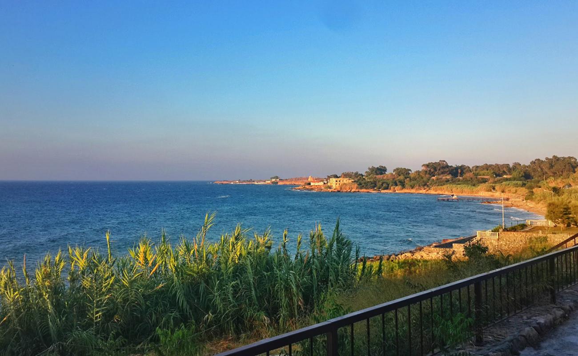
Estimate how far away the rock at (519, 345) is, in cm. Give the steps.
Edges: (518, 336), (517, 355)
Physical size ≈ 23.8 cm
Apparent size = √((518 − 517)² + (355 − 336)²) = 19 px
Focal length ≈ 380 px
Depth = focal length × physical size / apparent size = 380 × 23.8 / 19 = 476.0 cm
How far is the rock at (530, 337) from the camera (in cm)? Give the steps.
Edges: (524, 328), (536, 343)
Physical size ≈ 24.2 cm
Apparent size = √((536 − 524)² + (343 − 328)²) = 19 px
Depth = focal length × physical size / apparent size = 380 × 24.2 / 19 = 484.0 cm
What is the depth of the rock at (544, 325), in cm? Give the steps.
Edges: (536, 323), (554, 323)
Physical size ≈ 25.2 cm
Apparent size = 554 − 536 = 18 px
Depth = focal length × physical size / apparent size = 380 × 25.2 / 18 = 532.0 cm
